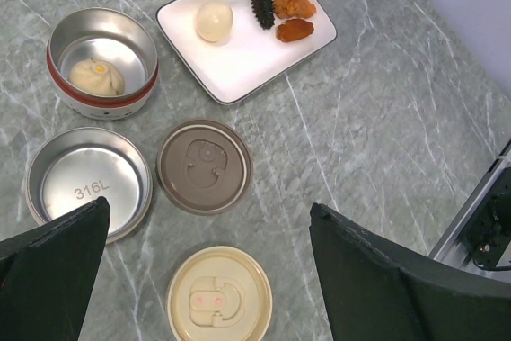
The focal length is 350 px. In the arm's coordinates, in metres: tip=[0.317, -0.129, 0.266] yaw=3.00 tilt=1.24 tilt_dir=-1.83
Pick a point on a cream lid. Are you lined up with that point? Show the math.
Cream lid: at (219, 302)
Where the gripper would land, going straight down: (144, 259)
Gap right in the picture ≈ 0.085 m
Gap up in the picture ≈ -0.042 m
Picture right, in the arm's axes = (cos(yaw), sin(yaw)) = (cos(3.00), sin(3.00)) = (-0.990, 0.141)
Picture up, in the arm's axes = (-sin(yaw), cos(yaw)) = (-0.141, -0.990)
Move = gap right × picture right + gap up × picture up = 0.085 × (-0.990, 0.141) + (-0.042) × (-0.141, -0.990) = (-0.078, 0.054) m
Target = tip + move = (0.317, -0.129) + (-0.078, 0.054) = (0.239, -0.075) m
Distance to move = √((-0.078)² + 0.054²) = 0.095 m
Lined up (within 0.02 m)? 0.095 ≥ 0.02, so no
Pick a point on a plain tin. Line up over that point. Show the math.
Plain tin: at (89, 185)
Where the gripper would land, going straight down: (144, 259)
Gap right in the picture ≈ -0.065 m
Gap up in the picture ≈ 0.074 m
Picture right, in the arm's axes = (cos(yaw), sin(yaw)) = (cos(3.00), sin(3.00)) = (-0.990, 0.141)
Picture up, in the arm's axes = (-sin(yaw), cos(yaw)) = (-0.141, -0.990)
Move = gap right × picture right + gap up × picture up = -0.065 × (-0.990, 0.141) + 0.074 × (-0.141, -0.990) = (0.054, -0.082) m
Target = tip + move = (0.317, -0.129) + (0.054, -0.082) = (0.371, -0.211) m
Distance to move = √(0.054² + (-0.082)²) = 0.098 m
Already lined up (within 0.02 m)? 0.098 ≥ 0.02, so no
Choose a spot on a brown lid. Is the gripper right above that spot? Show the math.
Brown lid: at (204, 166)
Where the gripper would land, going straight down: (144, 259)
Gap right in the picture ≈ 0.061 m
Gap up in the picture ≈ 0.111 m
Picture right, in the arm's axes = (cos(yaw), sin(yaw)) = (cos(3.00), sin(3.00)) = (-0.990, 0.141)
Picture up, in the arm's axes = (-sin(yaw), cos(yaw)) = (-0.141, -0.990)
Move = gap right × picture right + gap up × picture up = 0.061 × (-0.990, 0.141) + 0.111 × (-0.141, -0.990) = (-0.076, -0.101) m
Target = tip + move = (0.317, -0.129) + (-0.076, -0.101) = (0.241, -0.230) m
Distance to move = √((-0.076)² + (-0.101)²) = 0.126 m
Lined up (within 0.02 m)? 0.126 ≥ 0.02, so no
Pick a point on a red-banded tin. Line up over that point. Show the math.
Red-banded tin: at (102, 104)
Where the gripper would land, going straight down: (144, 259)
Gap right in the picture ≈ -0.060 m
Gap up in the picture ≈ 0.151 m
Picture right, in the arm's axes = (cos(yaw), sin(yaw)) = (cos(3.00), sin(3.00)) = (-0.990, 0.141)
Picture up, in the arm's axes = (-sin(yaw), cos(yaw)) = (-0.141, -0.990)
Move = gap right × picture right + gap up × picture up = -0.060 × (-0.990, 0.141) + 0.151 × (-0.141, -0.990) = (0.038, -0.158) m
Target = tip + move = (0.317, -0.129) + (0.038, -0.158) = (0.355, -0.287) m
Distance to move = √(0.038² + (-0.158)²) = 0.163 m
Already lined up (within 0.02 m)? 0.163 ≥ 0.02, so no
